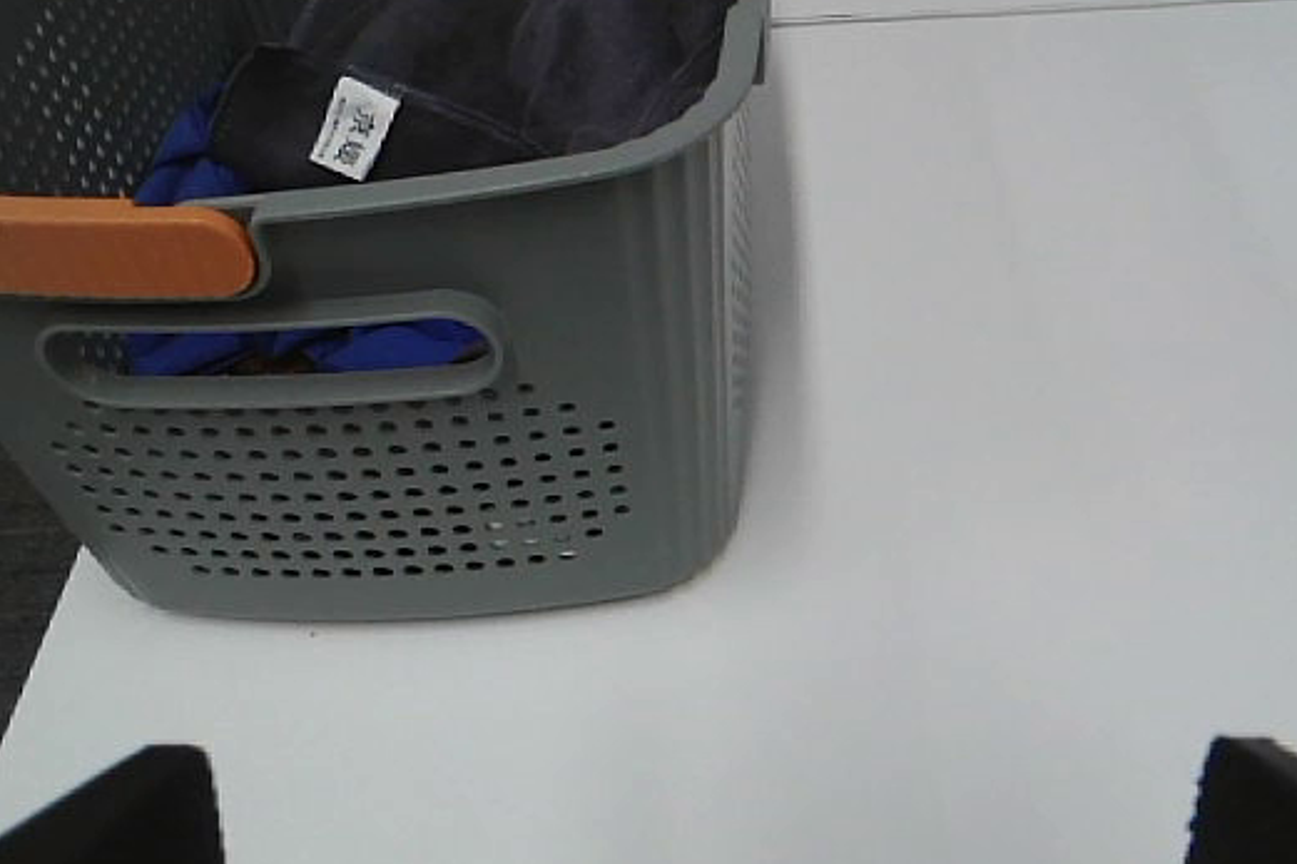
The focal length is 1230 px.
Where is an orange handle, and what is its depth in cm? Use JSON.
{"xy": [78, 242], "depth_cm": 29.0}
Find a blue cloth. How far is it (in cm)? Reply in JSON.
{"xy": [190, 163], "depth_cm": 51.7}
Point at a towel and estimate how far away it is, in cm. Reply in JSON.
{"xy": [538, 51], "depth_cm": 50.3}
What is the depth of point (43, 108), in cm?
44.3
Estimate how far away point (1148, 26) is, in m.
0.66
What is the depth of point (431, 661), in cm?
43.2
